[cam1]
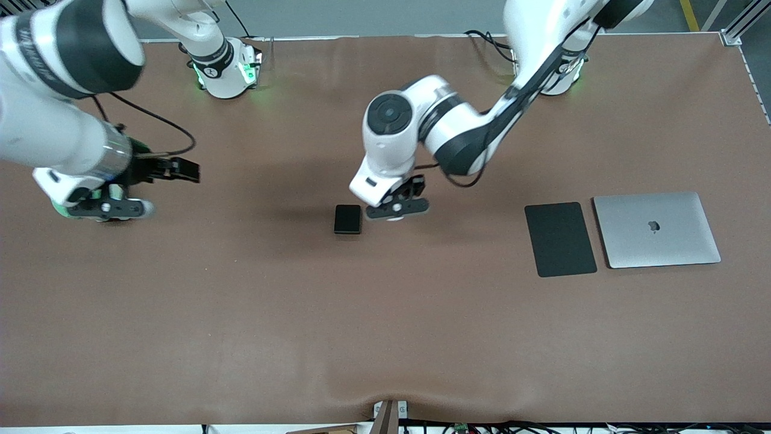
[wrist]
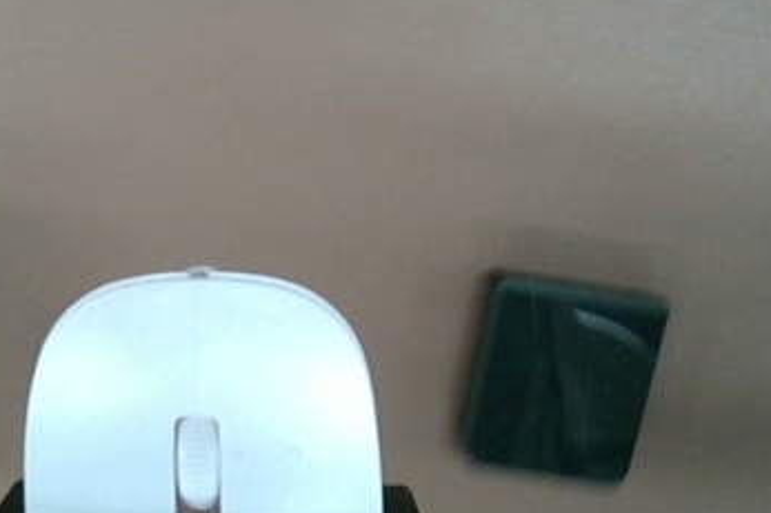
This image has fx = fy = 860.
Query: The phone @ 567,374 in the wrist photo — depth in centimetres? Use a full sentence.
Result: Relative to the camera, the phone @ 567,374 in the wrist photo sits at a depth of 35.6 cm.
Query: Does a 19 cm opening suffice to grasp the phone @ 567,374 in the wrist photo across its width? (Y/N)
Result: Y
